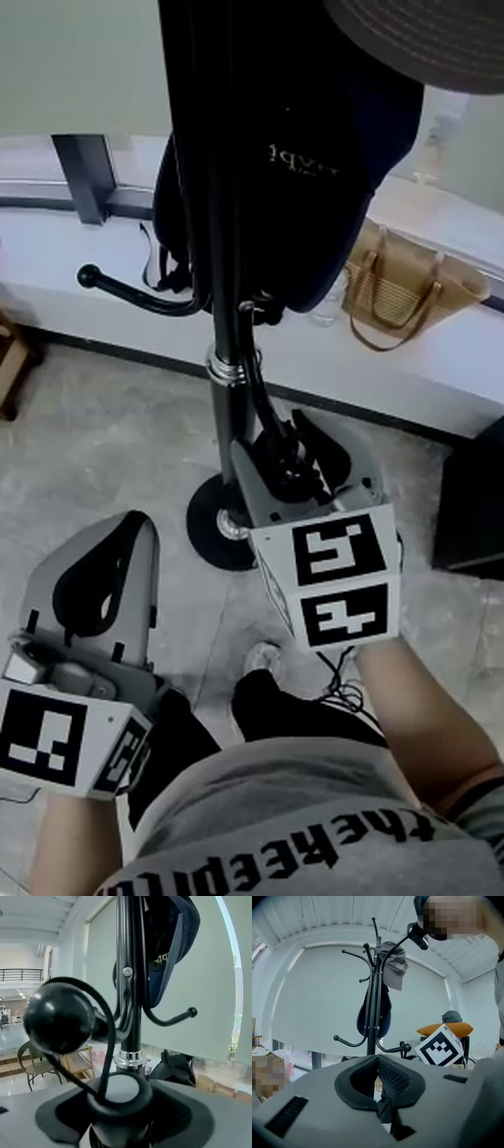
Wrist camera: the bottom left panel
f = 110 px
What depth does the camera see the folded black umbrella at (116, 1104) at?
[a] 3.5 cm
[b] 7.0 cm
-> b
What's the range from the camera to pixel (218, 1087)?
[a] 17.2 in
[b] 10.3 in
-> a
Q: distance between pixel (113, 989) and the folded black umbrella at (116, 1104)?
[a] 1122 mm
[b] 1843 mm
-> a
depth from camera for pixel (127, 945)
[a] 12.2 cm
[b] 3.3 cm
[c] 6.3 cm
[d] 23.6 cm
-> a
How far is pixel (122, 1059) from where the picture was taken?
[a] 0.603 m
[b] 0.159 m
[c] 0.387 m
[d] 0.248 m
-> b
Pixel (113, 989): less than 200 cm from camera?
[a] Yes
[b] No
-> a
